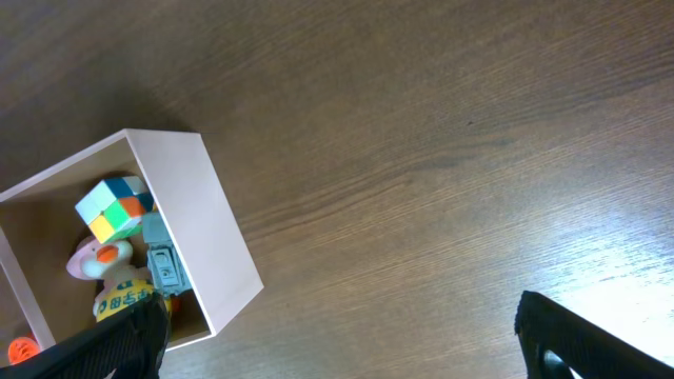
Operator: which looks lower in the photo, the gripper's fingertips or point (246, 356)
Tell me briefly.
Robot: In the photo, point (246, 356) appears lower than the gripper's fingertips.
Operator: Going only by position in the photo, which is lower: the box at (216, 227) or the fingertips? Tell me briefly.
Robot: The fingertips are lower in the photo.
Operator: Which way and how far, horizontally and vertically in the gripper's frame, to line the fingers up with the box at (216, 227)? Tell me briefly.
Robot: Move the gripper 4.6 in left and 4.1 in down.
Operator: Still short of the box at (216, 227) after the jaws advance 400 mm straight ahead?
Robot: no
